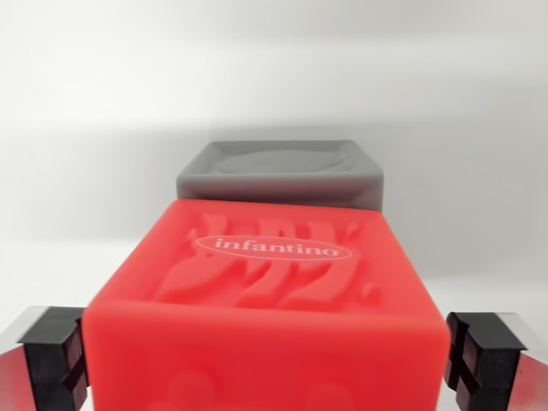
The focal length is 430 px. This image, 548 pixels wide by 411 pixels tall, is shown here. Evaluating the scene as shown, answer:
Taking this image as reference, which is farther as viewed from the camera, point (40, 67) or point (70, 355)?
point (40, 67)

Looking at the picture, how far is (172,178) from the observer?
0.166m

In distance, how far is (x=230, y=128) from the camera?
0.160 metres

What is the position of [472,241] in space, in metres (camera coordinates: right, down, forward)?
(0.075, 0.014, 0.171)

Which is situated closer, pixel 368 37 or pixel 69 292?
pixel 368 37

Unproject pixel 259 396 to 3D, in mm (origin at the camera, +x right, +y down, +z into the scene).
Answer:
(-3, 30, 69)

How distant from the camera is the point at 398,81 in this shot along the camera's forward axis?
15.4 centimetres

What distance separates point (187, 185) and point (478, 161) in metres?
0.110

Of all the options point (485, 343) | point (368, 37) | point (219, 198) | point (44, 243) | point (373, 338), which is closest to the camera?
point (373, 338)

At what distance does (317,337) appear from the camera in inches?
2.58

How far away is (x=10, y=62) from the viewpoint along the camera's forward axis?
0.154 meters

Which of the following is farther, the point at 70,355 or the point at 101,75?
the point at 101,75

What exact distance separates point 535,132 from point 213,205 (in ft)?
0.406

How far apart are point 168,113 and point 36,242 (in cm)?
7.6

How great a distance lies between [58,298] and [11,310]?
0.022 m

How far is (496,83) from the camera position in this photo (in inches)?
6.05

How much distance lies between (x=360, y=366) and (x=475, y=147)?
120 mm

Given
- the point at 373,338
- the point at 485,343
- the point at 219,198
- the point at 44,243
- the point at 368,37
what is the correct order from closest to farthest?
the point at 373,338
the point at 485,343
the point at 219,198
the point at 368,37
the point at 44,243

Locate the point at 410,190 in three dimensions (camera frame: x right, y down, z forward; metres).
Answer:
(0.049, -0.006, 0.166)

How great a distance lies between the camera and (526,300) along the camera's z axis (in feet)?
0.587

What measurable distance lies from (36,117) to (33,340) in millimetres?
101

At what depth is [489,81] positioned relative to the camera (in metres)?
0.153

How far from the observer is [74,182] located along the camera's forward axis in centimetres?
16.7
